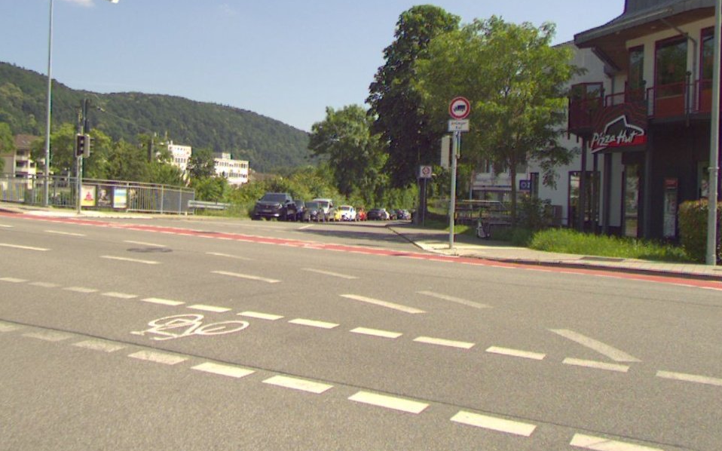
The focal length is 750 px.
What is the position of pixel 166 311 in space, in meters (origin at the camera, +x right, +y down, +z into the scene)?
(-2.15, 0.92, 8.07)

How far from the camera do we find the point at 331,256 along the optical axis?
15600mm

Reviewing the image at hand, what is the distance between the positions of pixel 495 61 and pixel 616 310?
18407 millimetres

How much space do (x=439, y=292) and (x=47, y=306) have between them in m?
5.19

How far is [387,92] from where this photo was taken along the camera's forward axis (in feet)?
142

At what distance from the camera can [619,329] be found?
334 inches

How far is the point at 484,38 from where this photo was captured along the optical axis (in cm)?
2816

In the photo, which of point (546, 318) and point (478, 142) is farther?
point (478, 142)

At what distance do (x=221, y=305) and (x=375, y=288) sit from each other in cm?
266

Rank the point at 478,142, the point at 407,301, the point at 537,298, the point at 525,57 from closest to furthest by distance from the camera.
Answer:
the point at 407,301, the point at 537,298, the point at 525,57, the point at 478,142

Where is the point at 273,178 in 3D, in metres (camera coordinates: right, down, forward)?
(-6.83, -3.48, 57.32)

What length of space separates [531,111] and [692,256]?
7.30 metres

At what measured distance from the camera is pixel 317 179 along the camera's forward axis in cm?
6503

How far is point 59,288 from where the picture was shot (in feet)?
30.8

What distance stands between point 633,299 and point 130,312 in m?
6.85

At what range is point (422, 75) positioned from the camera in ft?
95.5

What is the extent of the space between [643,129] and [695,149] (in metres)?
1.86

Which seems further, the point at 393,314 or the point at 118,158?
the point at 118,158

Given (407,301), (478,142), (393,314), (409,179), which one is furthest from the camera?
(409,179)

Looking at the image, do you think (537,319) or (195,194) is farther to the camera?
(195,194)

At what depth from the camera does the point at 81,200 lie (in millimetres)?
30158

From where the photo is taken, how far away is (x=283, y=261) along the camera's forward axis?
1387 centimetres

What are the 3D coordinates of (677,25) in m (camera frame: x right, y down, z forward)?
(10.13, -6.29, 26.03)
